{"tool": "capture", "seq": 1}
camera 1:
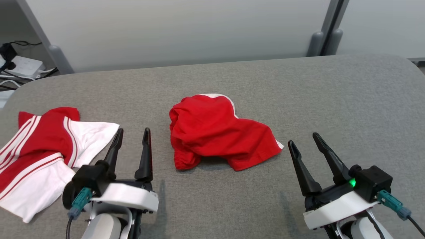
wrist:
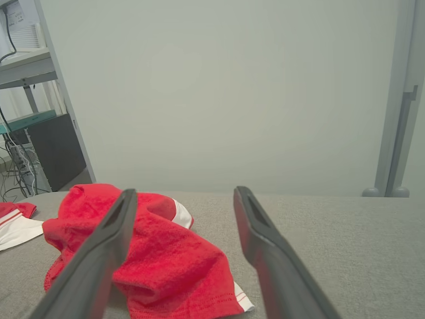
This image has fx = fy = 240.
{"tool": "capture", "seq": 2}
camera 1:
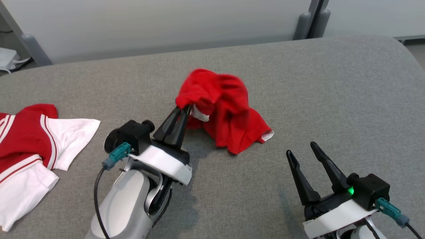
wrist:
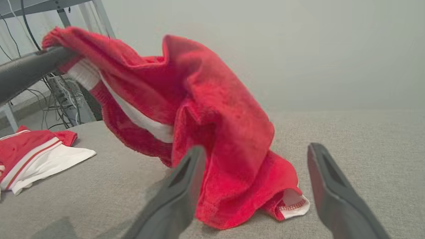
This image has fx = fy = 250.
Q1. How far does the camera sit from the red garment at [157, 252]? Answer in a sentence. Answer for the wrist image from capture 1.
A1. It's about 22.1cm away.

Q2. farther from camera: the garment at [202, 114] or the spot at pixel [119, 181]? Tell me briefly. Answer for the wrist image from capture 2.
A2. The spot at pixel [119, 181], by depth.

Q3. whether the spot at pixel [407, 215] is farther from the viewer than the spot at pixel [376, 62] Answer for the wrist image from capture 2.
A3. No.

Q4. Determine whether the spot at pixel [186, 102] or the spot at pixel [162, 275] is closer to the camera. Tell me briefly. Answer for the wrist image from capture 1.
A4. Should be the spot at pixel [162, 275].

